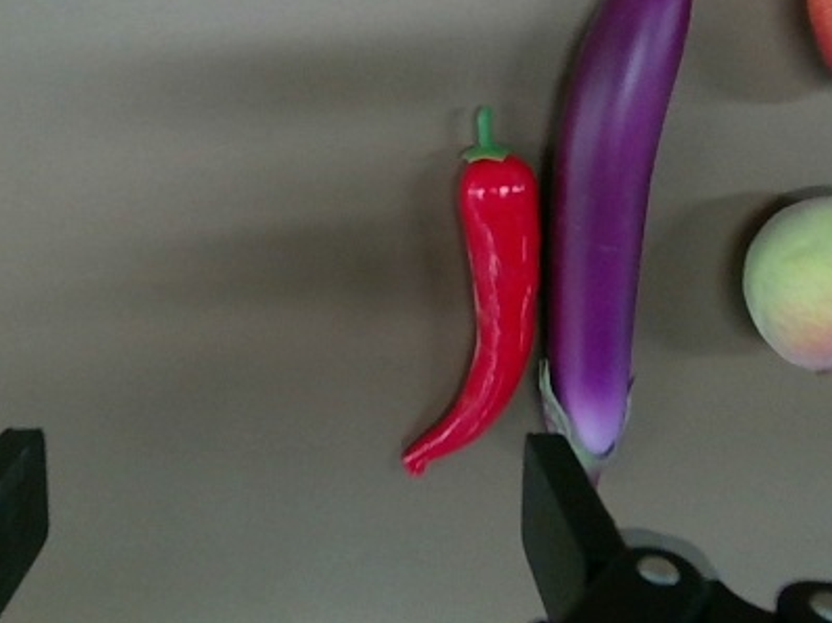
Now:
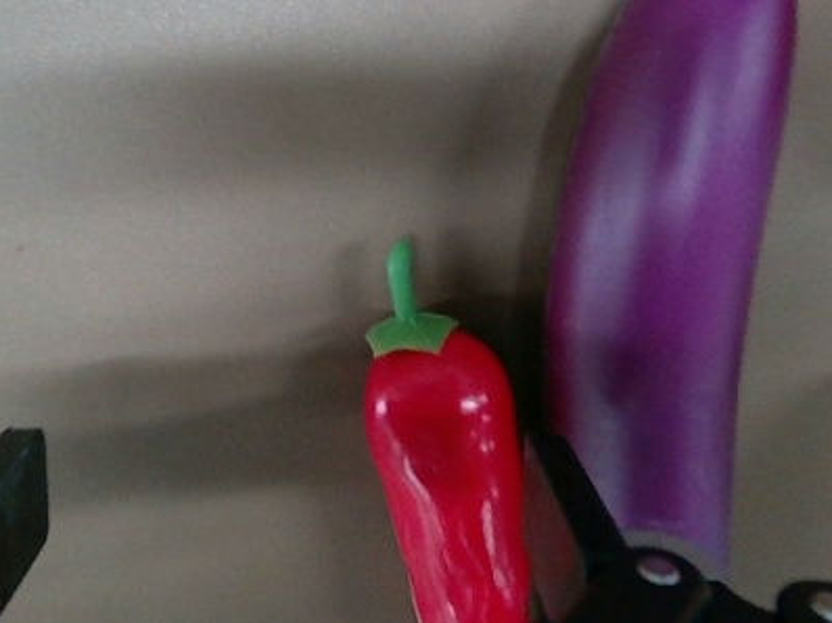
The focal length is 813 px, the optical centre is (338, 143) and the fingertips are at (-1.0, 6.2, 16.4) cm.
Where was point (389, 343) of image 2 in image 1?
[477, 156]
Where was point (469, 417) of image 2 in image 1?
[516, 196]
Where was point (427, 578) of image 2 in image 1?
[486, 281]
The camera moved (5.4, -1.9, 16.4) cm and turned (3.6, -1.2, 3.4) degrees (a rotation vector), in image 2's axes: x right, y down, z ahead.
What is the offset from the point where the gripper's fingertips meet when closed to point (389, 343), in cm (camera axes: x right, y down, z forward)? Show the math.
Match in image 1: (477, 156)
Lens distortion: small
With the camera's turn undone = (477, 156) rotated by (-3.6, 1.2, -3.4) degrees = (497, 198)
Parallax in y = 198 - 343 = -145 px
Pixels from centre = 198 - 143 = 55 px
Depth = (focal length × move down - pixels from centre × move ahead) / parallax = (813 × (-1.9) - 55 × 16.4) / (-145) = (-1544.7 - 902) / (-145) = -2446.7 / (-145) = 16.9 cm
Right of the camera = (x - centre x) × depth / focal length = (389 - 338) × 16.9 / 813 = 1.1 cm
Down from the camera = (y - centre y) × depth / focal length = (343 - 143) × 16.9 / 813 = 4.2 cm
From the fingertips = (right, down, depth) - fingertips = (1.1, 4.2, 16.9) - (-1.0, 6.2, 16.4) = (2.1, -2.0, 0.5) cm
Between the fingers? no
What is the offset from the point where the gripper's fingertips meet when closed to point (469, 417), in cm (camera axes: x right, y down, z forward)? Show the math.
Match in image 1: (516, 196)
Lens distortion: small
With the camera's turn undone = (516, 196) rotated by (-3.6, 1.2, -3.4) degrees = (539, 237)
Parallax in y = 237 - 417 = -180 px
Pixels from centre = 237 - 143 = 94 px
Depth = (focal length × move down - pixels from centre × move ahead) / parallax = (813 × (-1.9) - 94 × 16.4) / (-180) = (-1544.7 - 1541.6) / (-180) = -3086.3 / (-180) = 17.1 cm
Right of the camera = (x - centre x) × depth / focal length = (469 - 338) × 17.1 / 813 = 2.8 cm
Down from the camera = (y - centre y) × depth / focal length = (417 - 143) × 17.1 / 813 = 5.8 cm
From the fingertips = (right, down, depth) - fingertips = (2.8, 5.8, 17.1) - (-1.0, 6.2, 16.4) = (3.8, -0.4, 0.7) cm
Between the fingers? maybe
